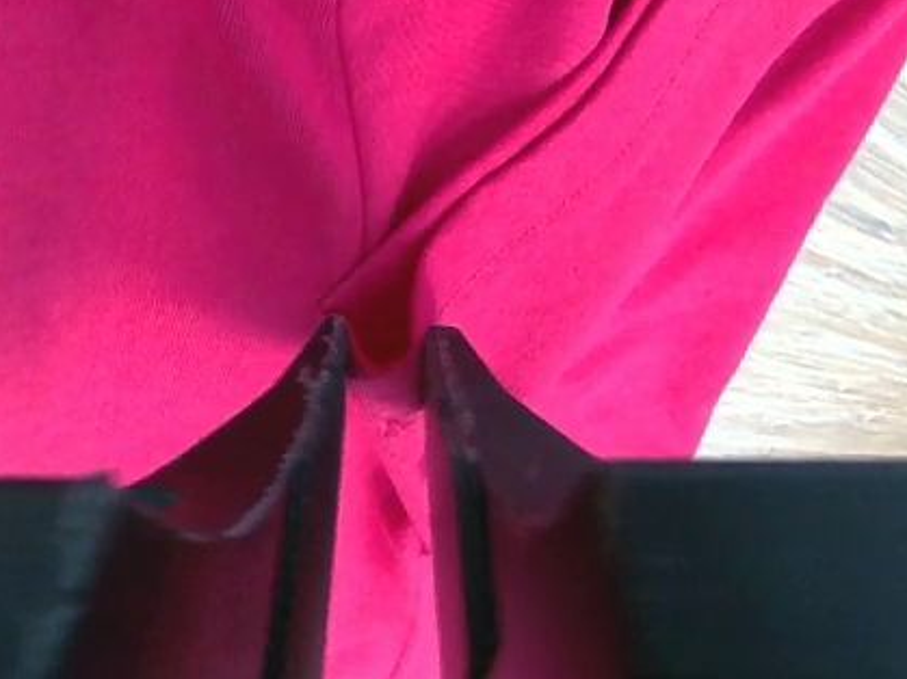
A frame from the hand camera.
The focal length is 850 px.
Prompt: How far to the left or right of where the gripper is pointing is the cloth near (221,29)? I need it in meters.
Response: left by 0.024 m

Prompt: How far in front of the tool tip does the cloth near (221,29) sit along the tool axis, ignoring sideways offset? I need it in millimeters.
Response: ~23 mm

